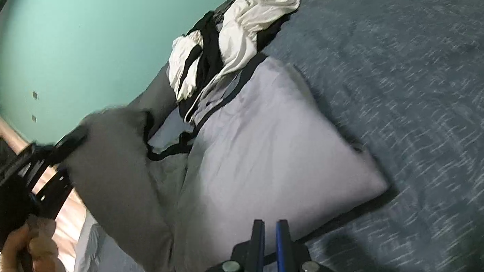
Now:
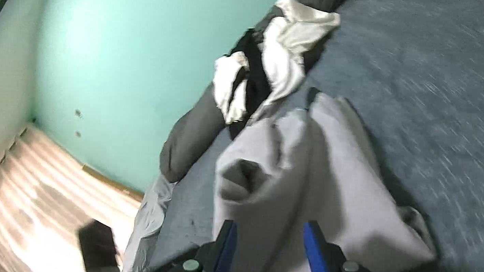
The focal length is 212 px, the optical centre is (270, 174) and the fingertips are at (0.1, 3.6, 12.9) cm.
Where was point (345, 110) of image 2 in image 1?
[291, 70]
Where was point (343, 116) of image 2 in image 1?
[288, 72]
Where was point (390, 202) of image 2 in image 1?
[334, 139]
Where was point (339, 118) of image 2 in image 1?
[283, 73]
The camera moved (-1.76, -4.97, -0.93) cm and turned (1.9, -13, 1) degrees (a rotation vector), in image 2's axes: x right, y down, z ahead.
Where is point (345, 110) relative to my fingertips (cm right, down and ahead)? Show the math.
In image 1: (291, 70)
Lens distortion: too large to triangulate
Estimated depth: about 28.3 cm
Right of the camera: about 10.9 cm
Down from the camera: about -9.3 cm
Offset = (right, down, depth) - fingertips = (10.9, -9.3, 28.3) - (0.1, 3.6, 12.9) = (10.8, -12.9, 15.4) cm
Between the fingers? no
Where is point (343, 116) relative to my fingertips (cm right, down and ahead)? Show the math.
In image 1: (288, 72)
Lens distortion: too large to triangulate
Estimated depth: about 25.0 cm
Right of the camera: about 9.3 cm
Down from the camera: about -7.4 cm
Offset = (right, down, depth) - fingertips = (9.3, -7.4, 25.0) - (0.1, 3.6, 12.9) = (9.2, -11.0, 12.1) cm
Between the fingers? no
